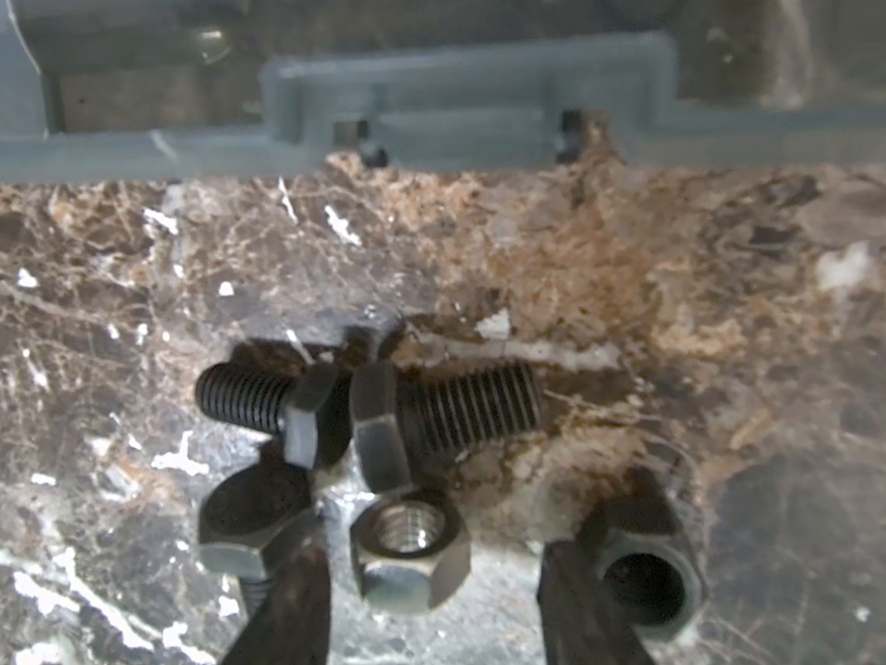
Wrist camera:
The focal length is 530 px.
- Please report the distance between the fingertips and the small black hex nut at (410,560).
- Roughly 0.2 in.
